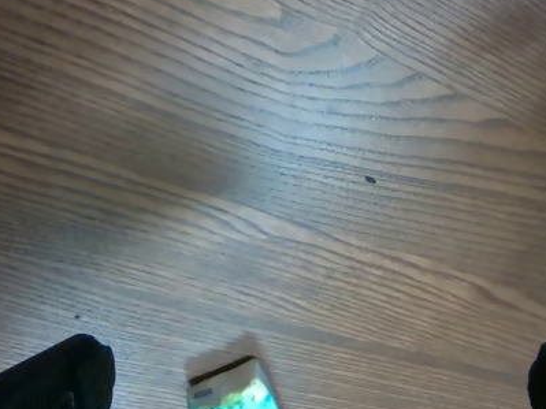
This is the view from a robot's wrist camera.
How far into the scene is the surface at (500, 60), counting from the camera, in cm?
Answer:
About 29.7 cm.
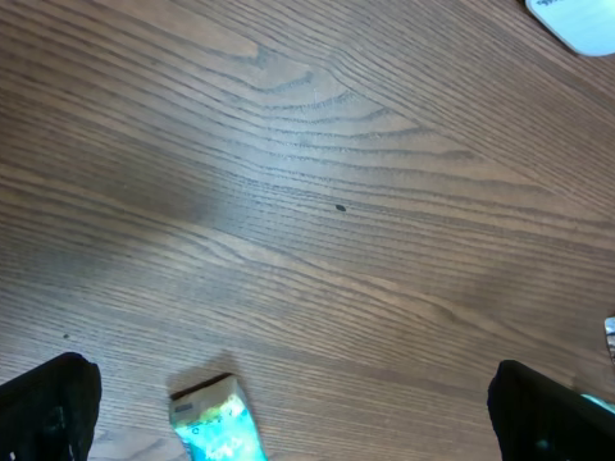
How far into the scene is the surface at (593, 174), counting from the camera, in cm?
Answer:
About 37.8 cm.
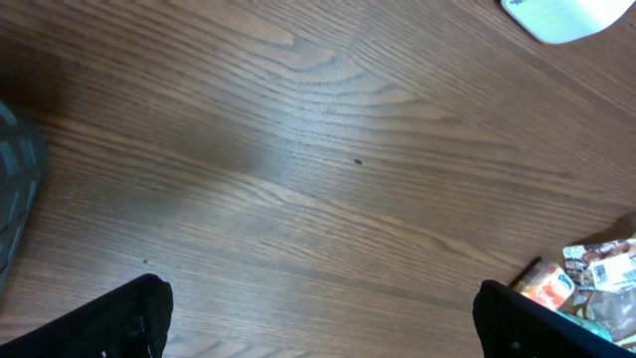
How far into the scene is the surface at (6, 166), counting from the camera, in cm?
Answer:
About 16.0 cm.
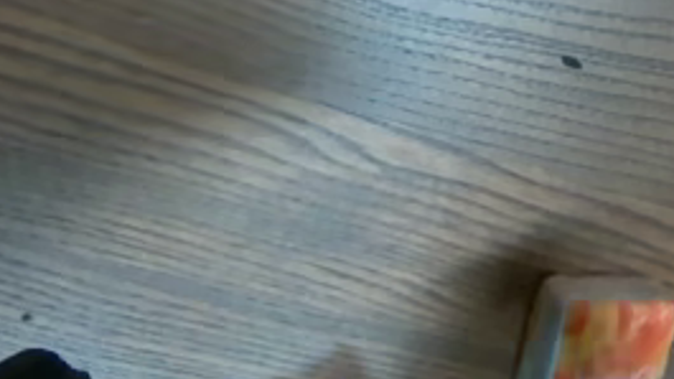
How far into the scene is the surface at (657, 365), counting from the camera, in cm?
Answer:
About 30.8 cm.
